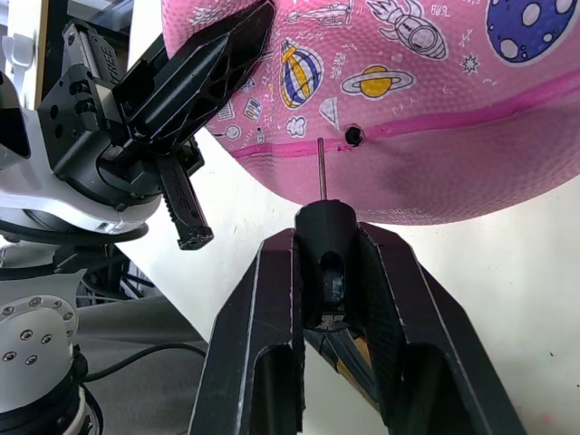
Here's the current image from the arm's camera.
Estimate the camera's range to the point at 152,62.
Around 138 millimetres.
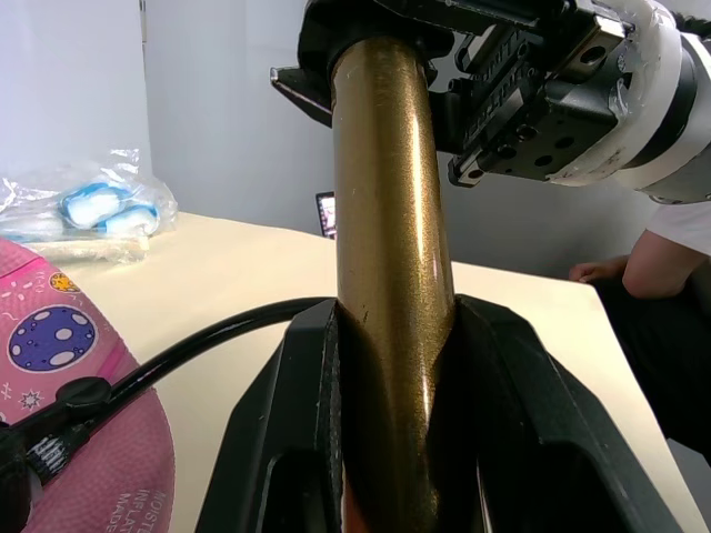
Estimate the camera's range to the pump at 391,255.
Around 88 millimetres.
